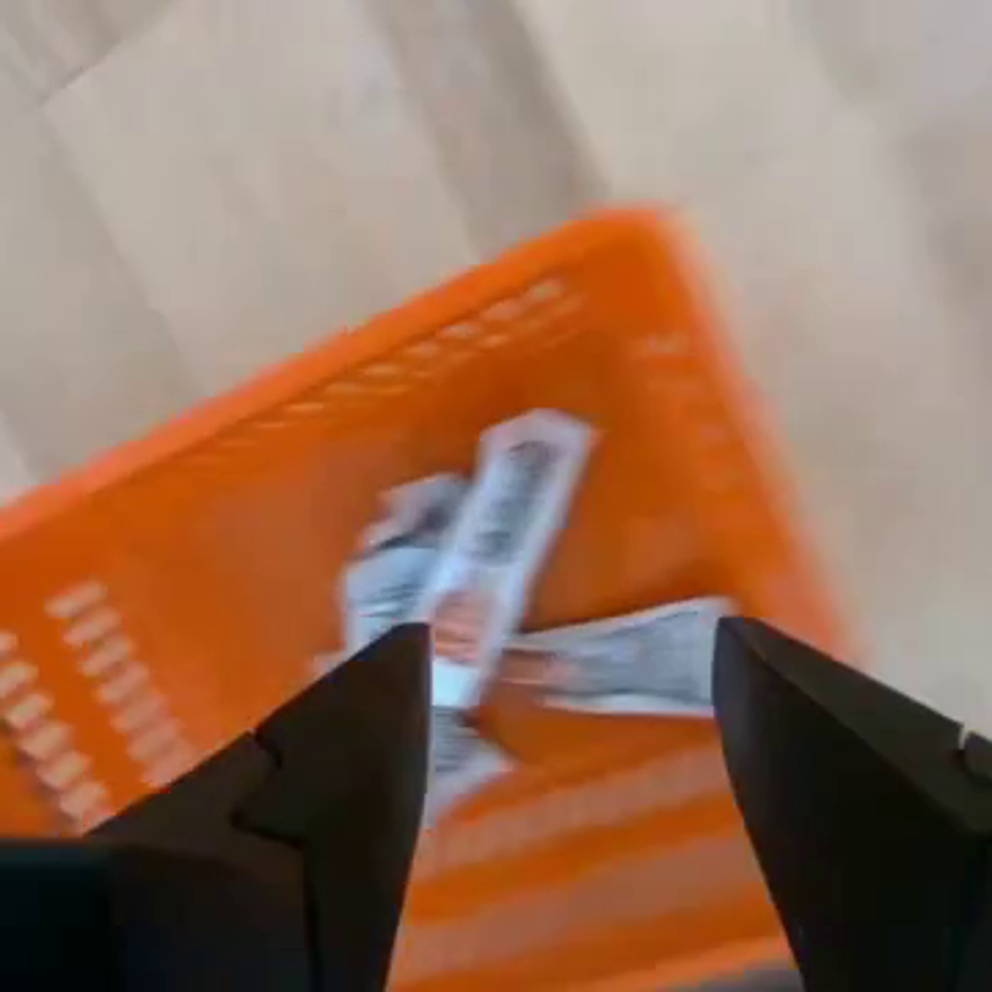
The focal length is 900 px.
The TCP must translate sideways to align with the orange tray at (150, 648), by 8.6 centimetres left.
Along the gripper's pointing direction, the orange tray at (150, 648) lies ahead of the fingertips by 8.2 centimetres.
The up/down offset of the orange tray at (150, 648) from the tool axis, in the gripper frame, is 4.7 centimetres down.
